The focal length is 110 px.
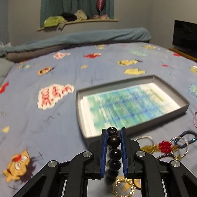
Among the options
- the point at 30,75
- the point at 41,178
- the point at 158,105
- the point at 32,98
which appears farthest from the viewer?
the point at 30,75

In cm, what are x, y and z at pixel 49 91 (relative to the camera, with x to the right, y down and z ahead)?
(-19.6, -2.7, 42.6)

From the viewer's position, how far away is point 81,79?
1.589 ft

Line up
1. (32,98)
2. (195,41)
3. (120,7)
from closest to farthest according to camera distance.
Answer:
1. (32,98)
2. (195,41)
3. (120,7)

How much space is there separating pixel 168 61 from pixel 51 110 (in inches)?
28.26

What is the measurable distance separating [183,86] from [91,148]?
1.542 feet

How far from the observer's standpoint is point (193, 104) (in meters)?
0.286

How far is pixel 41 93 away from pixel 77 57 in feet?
1.445

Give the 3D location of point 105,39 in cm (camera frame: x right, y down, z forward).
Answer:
(6.0, -62.2, 109.3)

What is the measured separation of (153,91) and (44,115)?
369 millimetres

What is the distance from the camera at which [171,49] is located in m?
1.300

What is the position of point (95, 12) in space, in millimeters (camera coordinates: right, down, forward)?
(-158, -2106, 2240)

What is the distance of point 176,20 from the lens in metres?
1.195

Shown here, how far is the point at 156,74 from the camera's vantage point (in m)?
0.476

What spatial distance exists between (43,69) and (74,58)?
9.04 inches

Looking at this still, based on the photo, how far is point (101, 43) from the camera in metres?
1.106

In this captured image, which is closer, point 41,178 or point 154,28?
point 41,178

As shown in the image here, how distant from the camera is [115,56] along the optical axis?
0.724 m

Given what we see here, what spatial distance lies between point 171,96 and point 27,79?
698mm

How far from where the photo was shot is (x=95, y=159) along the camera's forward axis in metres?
0.071

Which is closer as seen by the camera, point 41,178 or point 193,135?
point 41,178

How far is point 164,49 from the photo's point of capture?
0.911 meters

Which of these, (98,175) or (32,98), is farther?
(32,98)
